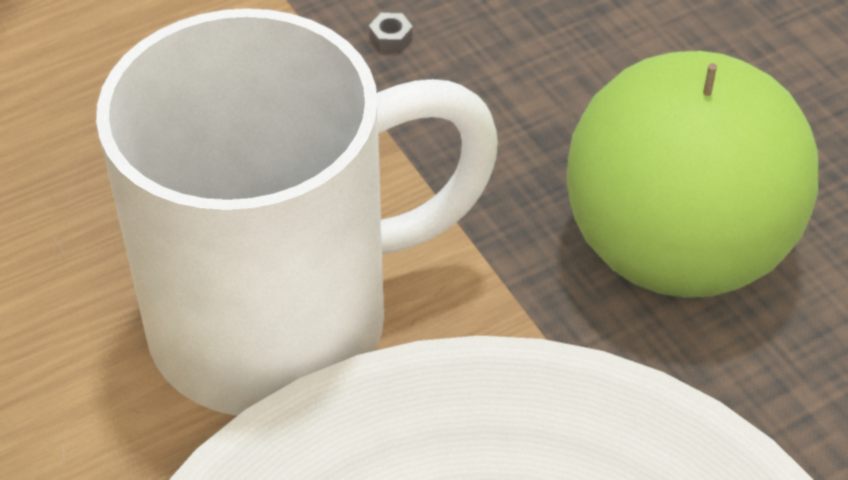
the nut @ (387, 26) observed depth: 21.2 inches
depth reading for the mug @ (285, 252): 15.2 inches
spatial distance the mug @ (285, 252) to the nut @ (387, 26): 6.8 inches
